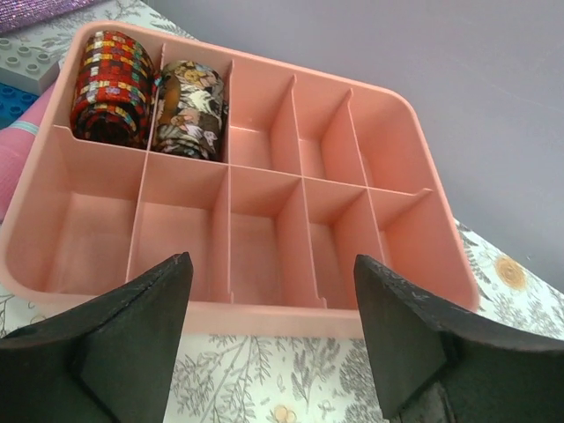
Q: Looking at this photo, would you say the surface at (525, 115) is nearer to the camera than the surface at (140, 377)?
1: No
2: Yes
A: 1
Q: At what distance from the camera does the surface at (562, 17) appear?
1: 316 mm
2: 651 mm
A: 1
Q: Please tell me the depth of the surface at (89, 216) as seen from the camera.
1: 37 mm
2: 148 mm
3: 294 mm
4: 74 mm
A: 3
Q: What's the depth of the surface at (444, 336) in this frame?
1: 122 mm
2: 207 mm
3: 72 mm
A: 3
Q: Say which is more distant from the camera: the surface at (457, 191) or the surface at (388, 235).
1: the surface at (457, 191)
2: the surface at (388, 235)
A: 1
